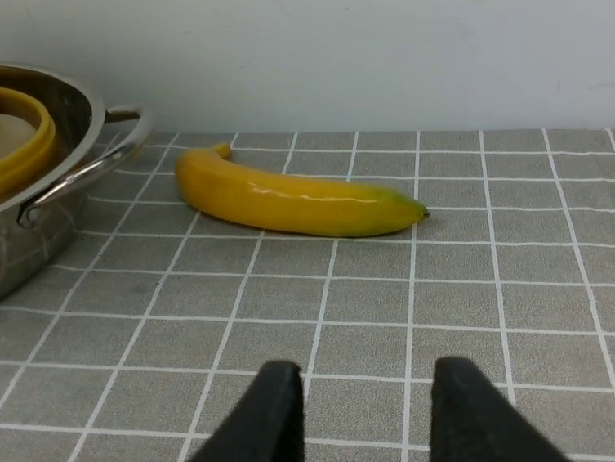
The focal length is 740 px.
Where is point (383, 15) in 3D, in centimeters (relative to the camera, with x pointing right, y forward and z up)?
(5.6, 54.6, 16.0)

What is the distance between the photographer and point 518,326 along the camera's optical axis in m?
0.37

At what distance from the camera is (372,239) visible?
455mm

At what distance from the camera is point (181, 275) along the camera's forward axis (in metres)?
0.44

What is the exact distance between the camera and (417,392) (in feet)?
1.11

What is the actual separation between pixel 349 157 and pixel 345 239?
0.12 metres

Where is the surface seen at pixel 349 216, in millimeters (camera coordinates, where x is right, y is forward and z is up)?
(25, 446, 9)

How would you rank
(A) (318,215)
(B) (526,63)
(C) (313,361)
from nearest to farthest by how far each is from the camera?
(C) (313,361) → (A) (318,215) → (B) (526,63)

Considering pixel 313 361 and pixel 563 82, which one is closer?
pixel 313 361

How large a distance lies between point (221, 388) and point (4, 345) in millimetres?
124

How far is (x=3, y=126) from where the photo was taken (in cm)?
44.6

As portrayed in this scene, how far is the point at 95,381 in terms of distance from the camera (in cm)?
36.8

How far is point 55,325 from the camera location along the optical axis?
16.03 inches

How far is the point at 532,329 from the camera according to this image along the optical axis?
371 mm

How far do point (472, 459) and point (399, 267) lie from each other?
340mm

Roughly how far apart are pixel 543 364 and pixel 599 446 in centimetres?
5.3

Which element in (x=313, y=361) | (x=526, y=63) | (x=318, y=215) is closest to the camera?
(x=313, y=361)

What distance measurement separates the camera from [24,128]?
0.45 metres

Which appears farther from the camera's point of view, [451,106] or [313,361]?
[451,106]

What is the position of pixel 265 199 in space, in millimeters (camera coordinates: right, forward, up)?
(-25, 454, 19)

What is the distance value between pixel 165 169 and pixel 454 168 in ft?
0.70

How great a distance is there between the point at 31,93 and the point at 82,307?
175mm

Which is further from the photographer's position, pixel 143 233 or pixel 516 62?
pixel 516 62
